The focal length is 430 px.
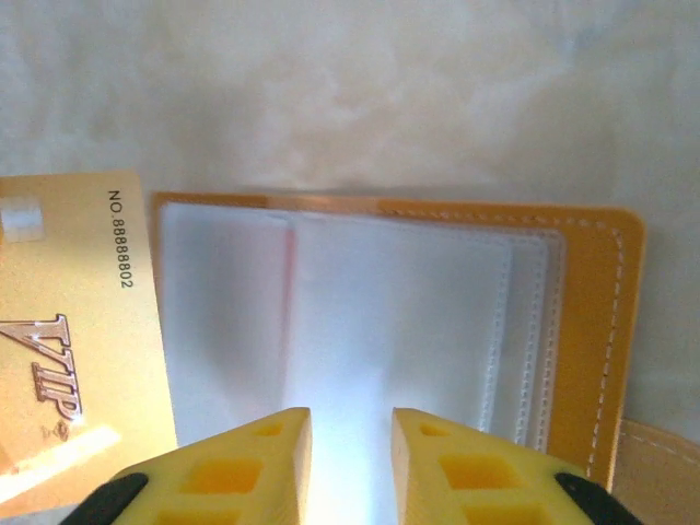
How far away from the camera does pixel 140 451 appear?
0.116m

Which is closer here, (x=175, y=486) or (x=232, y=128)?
(x=175, y=486)

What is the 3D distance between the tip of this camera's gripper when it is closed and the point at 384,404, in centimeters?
1.5

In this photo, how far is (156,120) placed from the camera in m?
0.177

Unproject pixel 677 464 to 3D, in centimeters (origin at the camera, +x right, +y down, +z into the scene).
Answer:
(5.8, 3.5, 7.5)

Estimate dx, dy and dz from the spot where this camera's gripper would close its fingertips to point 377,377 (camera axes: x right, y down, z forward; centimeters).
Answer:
(0.6, -0.8, 1.3)

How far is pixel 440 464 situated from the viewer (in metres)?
0.067

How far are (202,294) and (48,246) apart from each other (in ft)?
0.168

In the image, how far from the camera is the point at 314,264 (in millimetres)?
117

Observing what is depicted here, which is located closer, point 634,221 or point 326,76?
point 634,221

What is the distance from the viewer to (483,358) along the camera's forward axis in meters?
0.090

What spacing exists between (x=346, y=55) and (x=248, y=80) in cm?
4.0

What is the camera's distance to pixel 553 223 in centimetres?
8.3

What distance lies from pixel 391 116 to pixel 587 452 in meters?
0.087

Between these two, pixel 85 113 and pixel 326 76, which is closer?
pixel 326 76

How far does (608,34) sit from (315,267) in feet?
0.269

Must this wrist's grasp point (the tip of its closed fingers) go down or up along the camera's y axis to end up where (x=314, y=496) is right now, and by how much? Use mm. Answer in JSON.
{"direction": "down", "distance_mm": 31}

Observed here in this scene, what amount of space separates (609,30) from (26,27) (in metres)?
0.314

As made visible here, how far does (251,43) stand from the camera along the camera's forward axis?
0.140 metres

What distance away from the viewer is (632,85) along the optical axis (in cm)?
7.9

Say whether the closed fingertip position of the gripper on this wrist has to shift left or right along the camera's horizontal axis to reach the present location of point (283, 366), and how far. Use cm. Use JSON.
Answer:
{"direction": "left", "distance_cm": 2.0}

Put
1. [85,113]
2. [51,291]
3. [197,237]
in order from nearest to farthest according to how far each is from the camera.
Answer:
[51,291] < [197,237] < [85,113]

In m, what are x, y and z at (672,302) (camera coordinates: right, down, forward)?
(0.059, 0.006, 0.078)

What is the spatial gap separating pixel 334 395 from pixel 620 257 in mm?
75

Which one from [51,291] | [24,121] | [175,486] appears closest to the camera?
[175,486]

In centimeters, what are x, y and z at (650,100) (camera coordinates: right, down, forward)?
(5.5, -3.1, 7.8)

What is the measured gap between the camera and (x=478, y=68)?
3.78 inches
